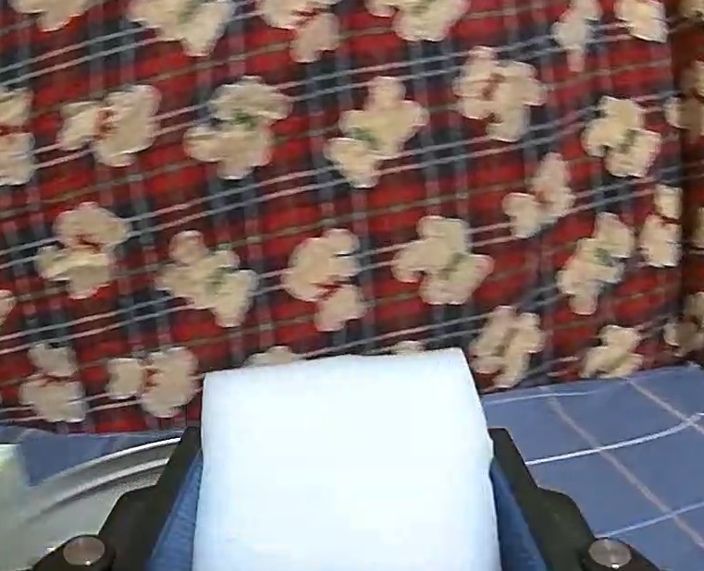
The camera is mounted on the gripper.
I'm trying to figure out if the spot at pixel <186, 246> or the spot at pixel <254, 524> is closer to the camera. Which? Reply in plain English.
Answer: Pretty sure it's the spot at pixel <254, 524>.
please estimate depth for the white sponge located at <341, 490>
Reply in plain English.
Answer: Looks like 99 millimetres.
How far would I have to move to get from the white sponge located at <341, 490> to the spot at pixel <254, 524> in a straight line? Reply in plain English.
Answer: Best guess: 17 millimetres.
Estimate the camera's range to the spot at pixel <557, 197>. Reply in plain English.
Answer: Around 454 millimetres.
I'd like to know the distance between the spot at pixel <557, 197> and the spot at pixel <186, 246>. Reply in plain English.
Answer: Around 304 millimetres, point to point.
